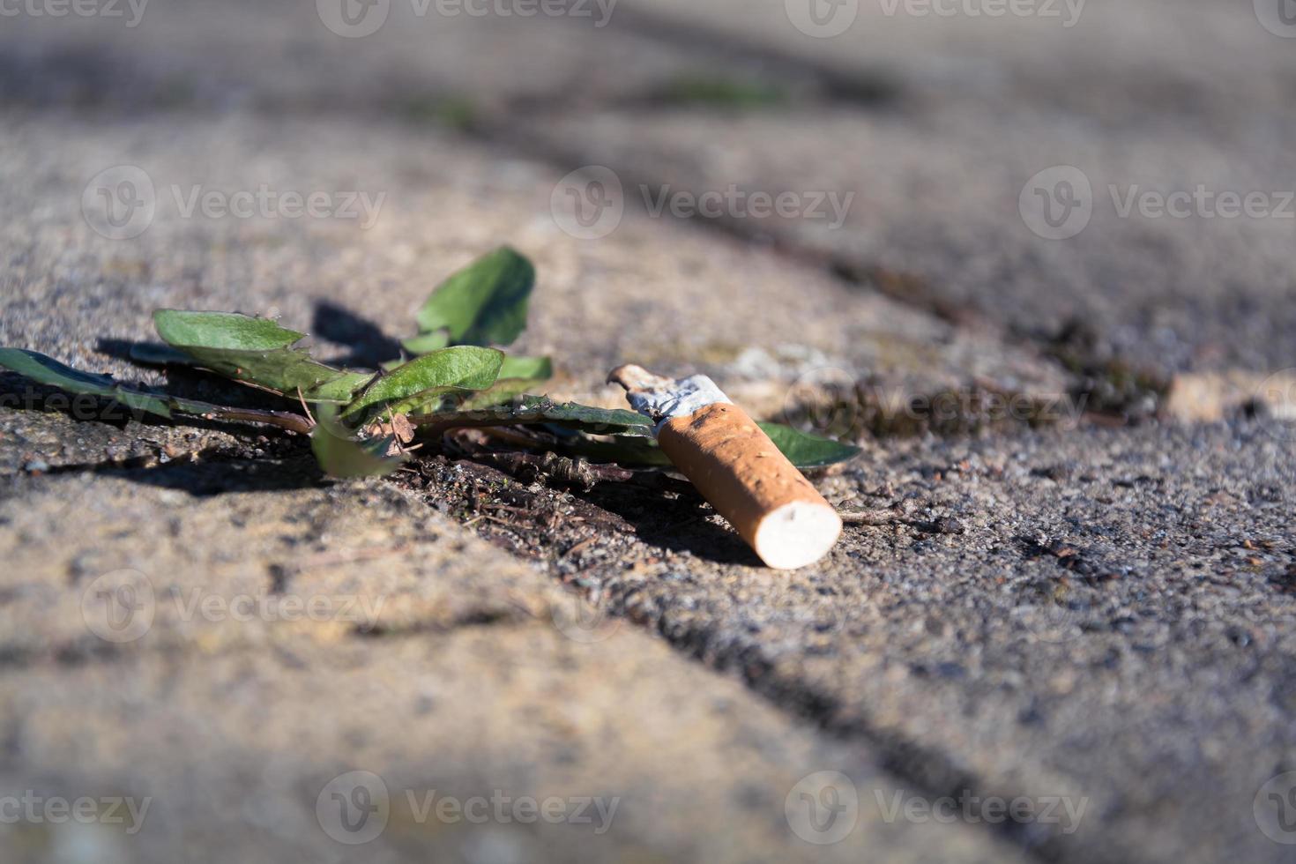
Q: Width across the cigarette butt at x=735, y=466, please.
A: 0.8 centimetres
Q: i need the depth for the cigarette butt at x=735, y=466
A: 16.3 centimetres
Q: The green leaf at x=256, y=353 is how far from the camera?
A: 17.0 centimetres
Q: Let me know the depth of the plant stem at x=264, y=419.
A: 17.1 centimetres
